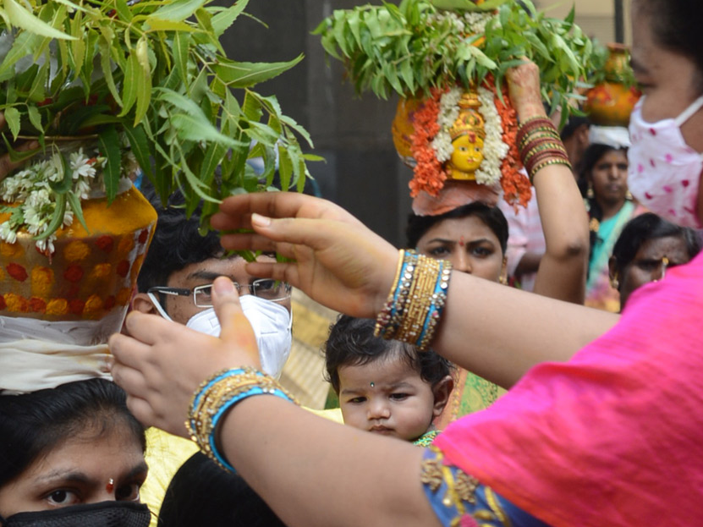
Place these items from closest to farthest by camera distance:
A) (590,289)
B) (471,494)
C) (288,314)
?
(471,494)
(288,314)
(590,289)

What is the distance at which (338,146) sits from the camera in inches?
244

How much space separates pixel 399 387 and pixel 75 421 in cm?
147

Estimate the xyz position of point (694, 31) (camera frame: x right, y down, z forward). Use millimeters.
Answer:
(513, -347, 1659)

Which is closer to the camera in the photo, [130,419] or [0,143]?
[0,143]

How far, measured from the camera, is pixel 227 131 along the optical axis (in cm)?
188

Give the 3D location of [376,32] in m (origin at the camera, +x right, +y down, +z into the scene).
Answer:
(0.09, -0.88, 4.16)

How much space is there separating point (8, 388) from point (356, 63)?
261cm

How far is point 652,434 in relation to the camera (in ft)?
4.55

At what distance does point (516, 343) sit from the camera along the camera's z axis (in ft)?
6.37

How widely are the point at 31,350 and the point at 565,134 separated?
19.3 feet

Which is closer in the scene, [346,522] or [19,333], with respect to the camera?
[346,522]

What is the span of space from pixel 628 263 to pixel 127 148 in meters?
3.69

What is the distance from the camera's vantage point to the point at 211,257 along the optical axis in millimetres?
3549

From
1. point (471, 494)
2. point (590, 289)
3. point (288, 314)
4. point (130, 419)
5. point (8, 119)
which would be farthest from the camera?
point (590, 289)

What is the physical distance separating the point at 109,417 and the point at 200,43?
884mm

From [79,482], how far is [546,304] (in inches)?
39.9

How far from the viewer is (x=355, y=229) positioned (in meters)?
1.97

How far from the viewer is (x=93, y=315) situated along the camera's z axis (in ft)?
6.56

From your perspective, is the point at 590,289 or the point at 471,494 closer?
the point at 471,494

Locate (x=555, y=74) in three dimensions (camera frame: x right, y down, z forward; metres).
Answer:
(0.79, -0.73, 4.26)

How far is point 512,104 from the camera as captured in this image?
4121 millimetres

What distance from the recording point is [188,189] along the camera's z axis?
76.7 inches
